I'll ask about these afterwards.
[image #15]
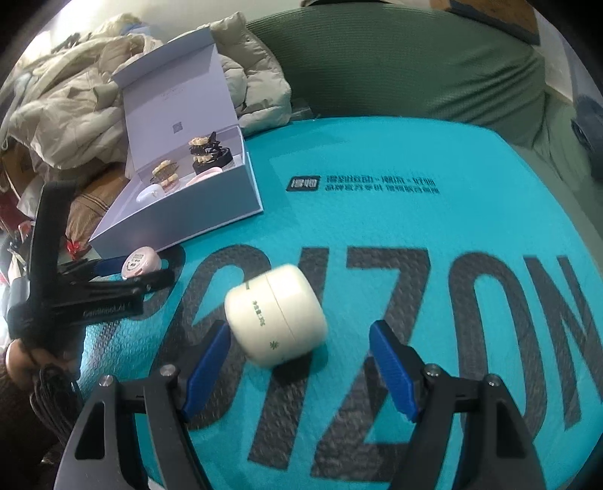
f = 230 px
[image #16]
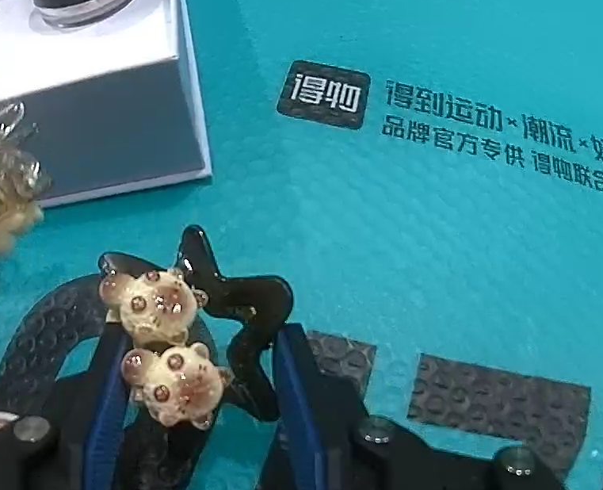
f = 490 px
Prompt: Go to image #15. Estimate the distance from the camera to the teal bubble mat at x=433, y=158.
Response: Relative to the camera, the teal bubble mat at x=433, y=158 sits at a depth of 276mm.

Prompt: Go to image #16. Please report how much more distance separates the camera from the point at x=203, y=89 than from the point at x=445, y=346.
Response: The depth offset of the point at x=203, y=89 relative to the point at x=445, y=346 is 53mm.

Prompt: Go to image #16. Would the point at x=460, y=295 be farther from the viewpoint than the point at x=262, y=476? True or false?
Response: true

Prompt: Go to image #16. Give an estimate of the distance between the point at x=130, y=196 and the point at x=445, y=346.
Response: The estimated distance from the point at x=445, y=346 to the point at x=130, y=196 is 133mm.

